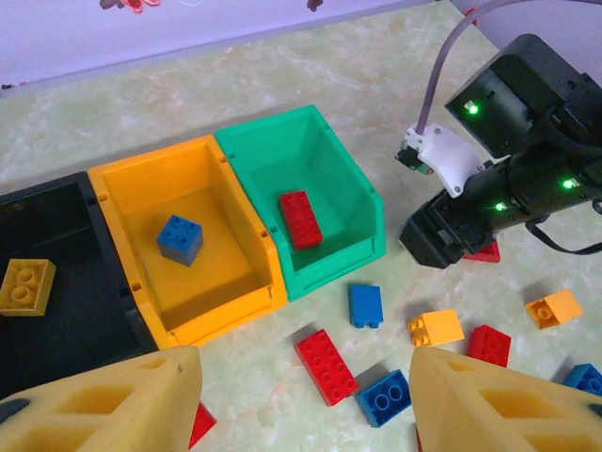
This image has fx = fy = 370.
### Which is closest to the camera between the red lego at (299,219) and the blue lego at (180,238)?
The blue lego, by the look of it.

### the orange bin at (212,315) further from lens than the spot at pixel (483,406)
Yes

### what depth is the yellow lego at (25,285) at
Somewhere near 32.9 centimetres.

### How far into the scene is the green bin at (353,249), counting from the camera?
The green bin at (353,249) sits about 38.1 centimetres away.

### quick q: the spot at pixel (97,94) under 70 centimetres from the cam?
Yes

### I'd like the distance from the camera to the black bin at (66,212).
34.7 centimetres or so.

